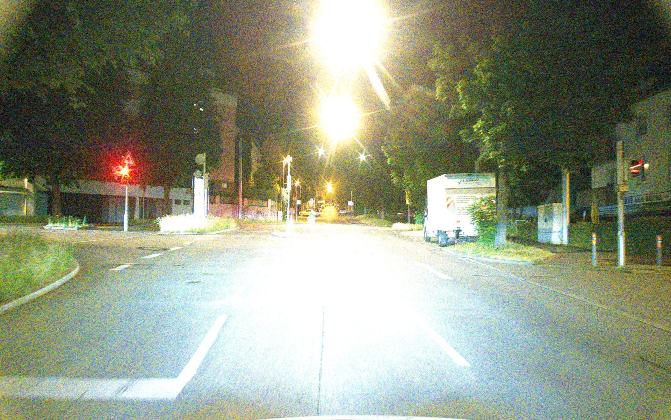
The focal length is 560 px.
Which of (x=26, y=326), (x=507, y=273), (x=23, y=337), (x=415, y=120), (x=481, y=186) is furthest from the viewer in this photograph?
(x=415, y=120)

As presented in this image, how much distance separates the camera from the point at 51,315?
7781 millimetres

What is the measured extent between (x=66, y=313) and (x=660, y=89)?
3255 centimetres

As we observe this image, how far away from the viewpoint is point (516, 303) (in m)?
9.77

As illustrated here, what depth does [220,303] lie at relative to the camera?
29.5ft

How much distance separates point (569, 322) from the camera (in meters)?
8.11

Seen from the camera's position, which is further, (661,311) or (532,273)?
(532,273)

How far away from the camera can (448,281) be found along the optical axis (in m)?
12.6

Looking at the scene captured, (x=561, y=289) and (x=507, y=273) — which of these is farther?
(x=507, y=273)

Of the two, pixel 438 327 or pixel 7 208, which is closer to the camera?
pixel 438 327

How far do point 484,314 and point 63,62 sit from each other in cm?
1237

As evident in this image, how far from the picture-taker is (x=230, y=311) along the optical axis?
835 centimetres

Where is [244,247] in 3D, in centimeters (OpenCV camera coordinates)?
(-373, 151, 2184)

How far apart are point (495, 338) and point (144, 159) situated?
36475mm

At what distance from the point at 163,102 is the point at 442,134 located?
67.4 feet

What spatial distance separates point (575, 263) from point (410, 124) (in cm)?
2030

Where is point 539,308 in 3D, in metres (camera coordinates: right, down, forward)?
(3.24, 1.59, 9.19)

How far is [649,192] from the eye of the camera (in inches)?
1308

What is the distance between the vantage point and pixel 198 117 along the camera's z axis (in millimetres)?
42235

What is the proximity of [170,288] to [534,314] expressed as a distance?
21.2ft

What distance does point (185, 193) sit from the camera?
55.6 m

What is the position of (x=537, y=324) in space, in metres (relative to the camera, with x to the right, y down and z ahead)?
(2.73, 1.57, 7.85)

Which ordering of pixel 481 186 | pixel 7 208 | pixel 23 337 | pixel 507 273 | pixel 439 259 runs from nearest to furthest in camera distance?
pixel 23 337 < pixel 507 273 < pixel 439 259 < pixel 481 186 < pixel 7 208
